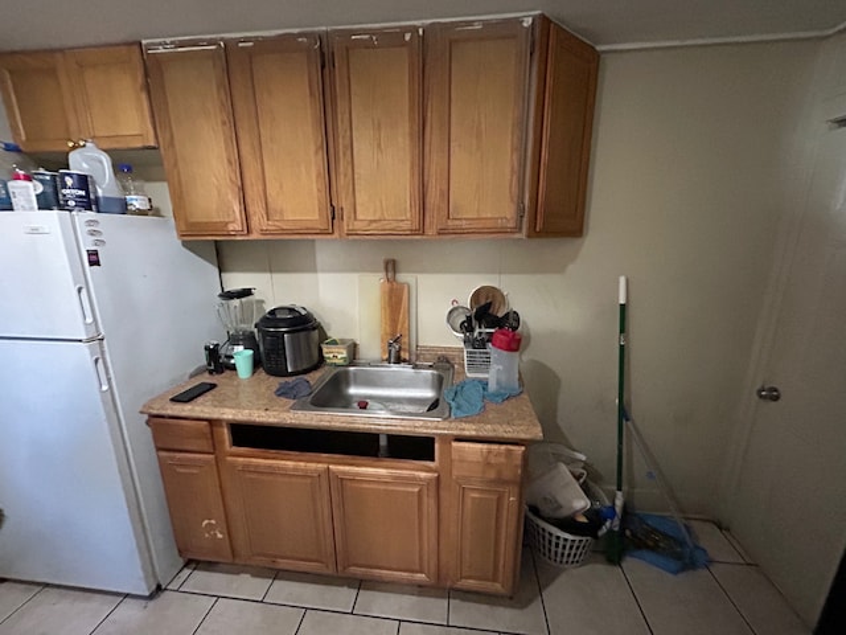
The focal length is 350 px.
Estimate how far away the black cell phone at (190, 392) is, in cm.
143.8
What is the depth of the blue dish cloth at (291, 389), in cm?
147.6
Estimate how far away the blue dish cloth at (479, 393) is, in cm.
140.2
